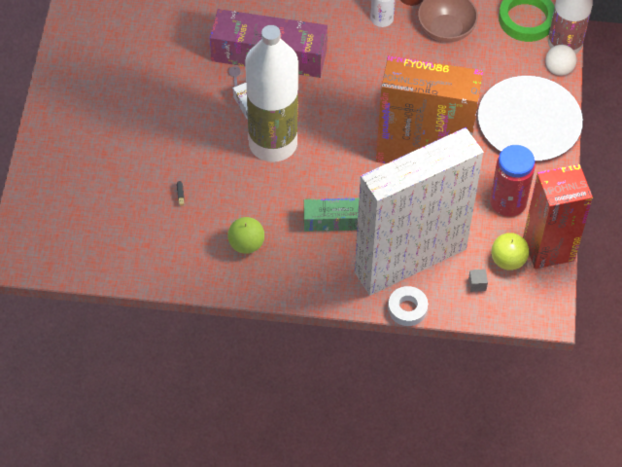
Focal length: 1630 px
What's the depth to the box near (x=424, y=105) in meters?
2.75 metres
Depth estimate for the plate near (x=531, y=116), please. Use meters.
2.97 metres
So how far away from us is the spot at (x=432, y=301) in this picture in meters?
2.77 metres
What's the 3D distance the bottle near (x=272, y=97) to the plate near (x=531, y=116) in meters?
0.51 metres
